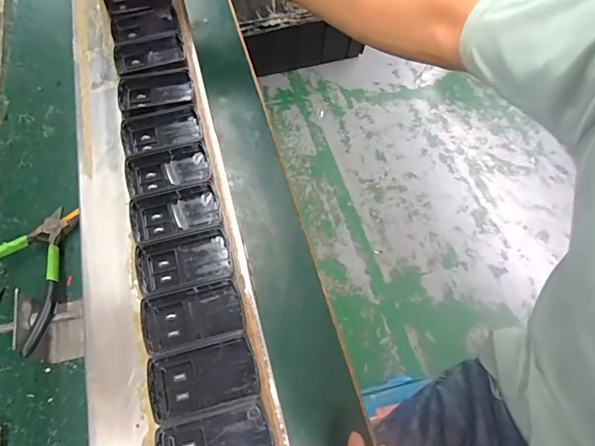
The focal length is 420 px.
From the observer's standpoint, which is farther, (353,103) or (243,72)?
(353,103)

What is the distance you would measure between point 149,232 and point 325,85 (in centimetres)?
130.2

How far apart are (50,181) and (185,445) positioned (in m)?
0.291

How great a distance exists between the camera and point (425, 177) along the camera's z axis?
52.94 inches

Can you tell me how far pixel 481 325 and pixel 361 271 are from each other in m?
0.331

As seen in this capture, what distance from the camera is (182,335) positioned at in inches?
11.38

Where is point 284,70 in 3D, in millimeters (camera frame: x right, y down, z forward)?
(-49, -542, 1495)

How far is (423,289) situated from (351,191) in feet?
1.149

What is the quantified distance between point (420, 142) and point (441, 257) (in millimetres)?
411

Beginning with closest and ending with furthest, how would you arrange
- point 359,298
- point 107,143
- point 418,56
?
point 107,143
point 418,56
point 359,298

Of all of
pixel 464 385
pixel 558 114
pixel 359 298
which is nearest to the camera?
pixel 558 114

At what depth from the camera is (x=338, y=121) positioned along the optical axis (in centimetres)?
144.0

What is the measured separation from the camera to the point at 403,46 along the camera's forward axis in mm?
417

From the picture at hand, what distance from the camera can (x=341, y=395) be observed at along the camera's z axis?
0.355m

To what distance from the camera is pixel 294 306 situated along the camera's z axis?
1.259 ft

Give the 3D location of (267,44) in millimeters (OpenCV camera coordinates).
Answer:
(-96, -568, 1329)

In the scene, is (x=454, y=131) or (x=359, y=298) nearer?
(x=359, y=298)

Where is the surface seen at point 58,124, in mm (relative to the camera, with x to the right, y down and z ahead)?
(-260, -107, 434)

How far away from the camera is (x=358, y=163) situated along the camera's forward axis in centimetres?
135.7

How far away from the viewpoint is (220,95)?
0.463 meters

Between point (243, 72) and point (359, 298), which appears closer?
point (243, 72)

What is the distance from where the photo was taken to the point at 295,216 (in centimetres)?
40.8

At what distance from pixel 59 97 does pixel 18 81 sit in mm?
59
